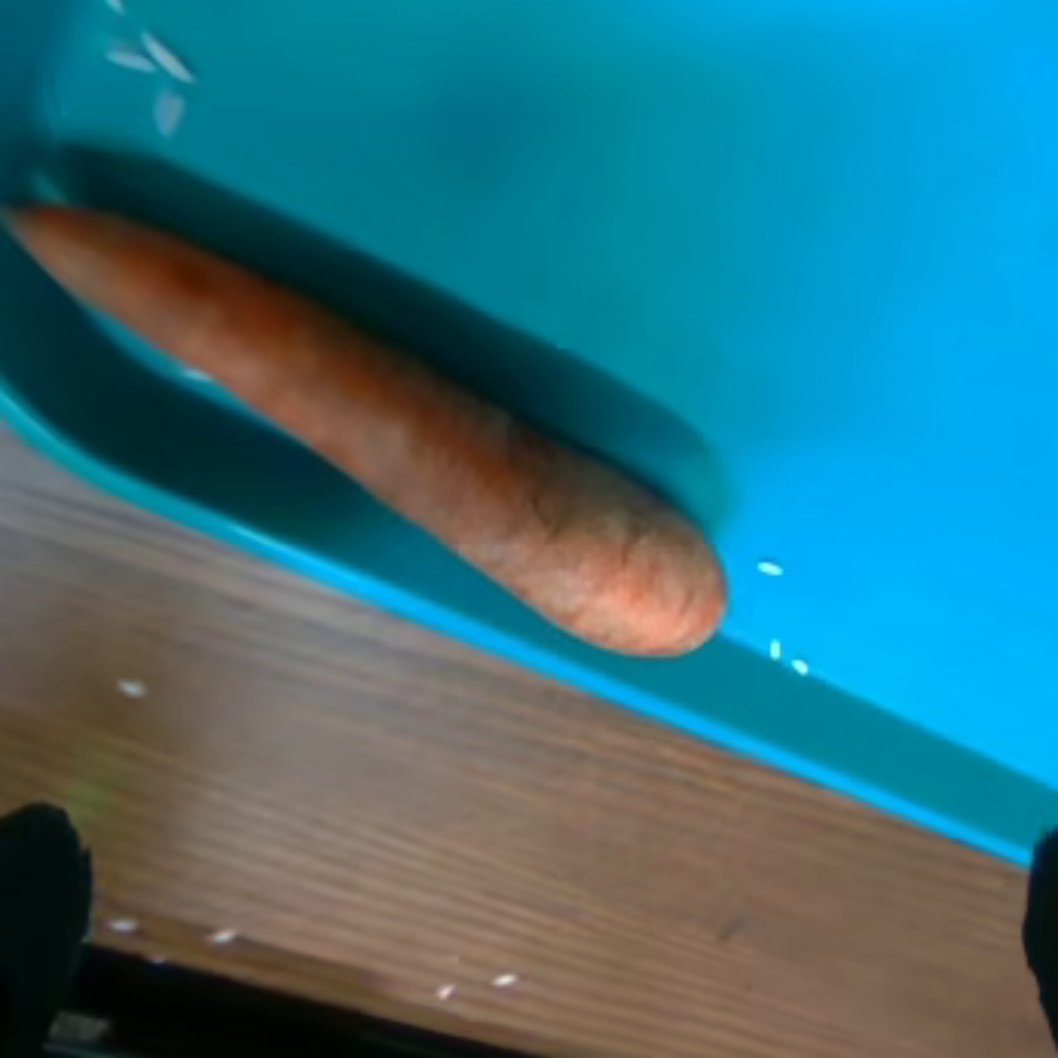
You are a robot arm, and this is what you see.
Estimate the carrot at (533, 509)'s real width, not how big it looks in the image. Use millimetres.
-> 20 millimetres
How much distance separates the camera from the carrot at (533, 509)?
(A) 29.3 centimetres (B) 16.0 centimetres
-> B
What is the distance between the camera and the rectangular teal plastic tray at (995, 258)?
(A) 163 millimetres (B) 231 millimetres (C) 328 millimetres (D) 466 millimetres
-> A
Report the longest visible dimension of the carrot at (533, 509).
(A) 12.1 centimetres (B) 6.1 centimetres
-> A
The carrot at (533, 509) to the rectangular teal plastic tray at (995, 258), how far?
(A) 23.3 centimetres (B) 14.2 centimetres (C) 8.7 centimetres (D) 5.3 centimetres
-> C
